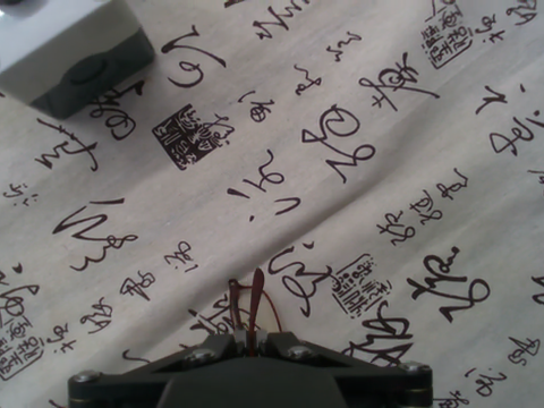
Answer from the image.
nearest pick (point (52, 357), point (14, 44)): Point (14, 44).
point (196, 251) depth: 299 millimetres.
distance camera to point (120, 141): 302 millimetres.
